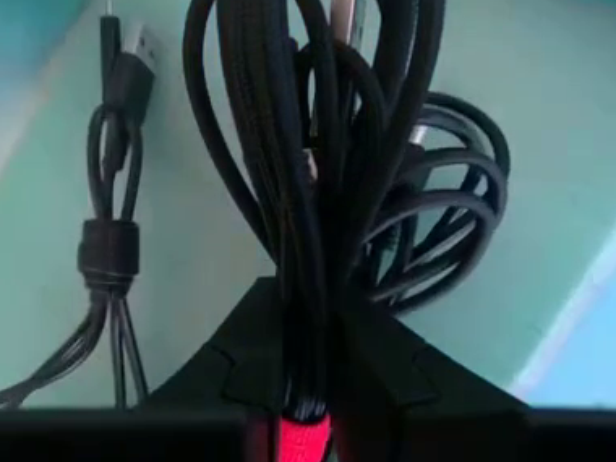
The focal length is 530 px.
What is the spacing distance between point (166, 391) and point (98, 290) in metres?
0.080

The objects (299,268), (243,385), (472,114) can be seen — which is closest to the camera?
(243,385)

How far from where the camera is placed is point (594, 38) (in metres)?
0.140

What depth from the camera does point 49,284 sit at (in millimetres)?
161

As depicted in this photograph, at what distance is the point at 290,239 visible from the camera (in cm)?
8.5

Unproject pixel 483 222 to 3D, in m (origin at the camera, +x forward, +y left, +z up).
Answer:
(0.114, -0.036, 0.002)

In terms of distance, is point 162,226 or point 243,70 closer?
point 243,70

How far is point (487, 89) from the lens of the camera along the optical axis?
0.475ft

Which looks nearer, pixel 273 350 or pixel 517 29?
pixel 273 350

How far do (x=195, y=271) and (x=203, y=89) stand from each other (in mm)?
56

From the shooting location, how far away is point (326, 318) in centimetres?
9.2

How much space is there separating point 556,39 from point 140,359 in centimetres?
14.2

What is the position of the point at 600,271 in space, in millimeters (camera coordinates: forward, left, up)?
(140, -73, -10)

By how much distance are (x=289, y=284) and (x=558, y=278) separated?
8.7 cm

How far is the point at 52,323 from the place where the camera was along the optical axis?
0.527 feet

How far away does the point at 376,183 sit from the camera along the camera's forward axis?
0.089 metres

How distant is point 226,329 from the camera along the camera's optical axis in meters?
0.080
